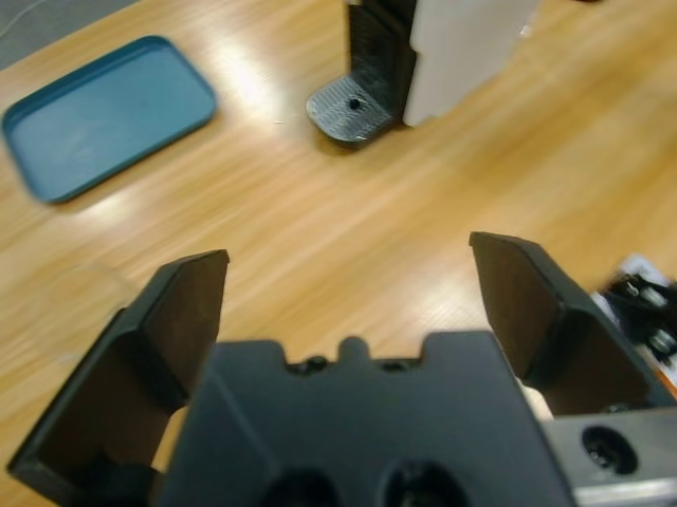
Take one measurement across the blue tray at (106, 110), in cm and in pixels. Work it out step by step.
True size ~ 24.0 cm
Opposite edges: (17, 165), (194, 67)
Apparent size = sqrt((194 - 17)**2 + (165 - 67)**2) = 202 px
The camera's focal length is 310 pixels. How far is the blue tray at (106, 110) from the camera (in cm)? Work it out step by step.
Depth = focal length * true size / apparent size = 310 * 24.0 / 202 = 36.8 cm
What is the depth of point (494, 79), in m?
0.421
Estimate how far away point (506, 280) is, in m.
0.098
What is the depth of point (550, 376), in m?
0.083
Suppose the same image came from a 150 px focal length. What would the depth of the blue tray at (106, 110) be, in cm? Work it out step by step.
Depth = focal length * true size / apparent size = 150 * 24.0 / 202 = 17.8 cm
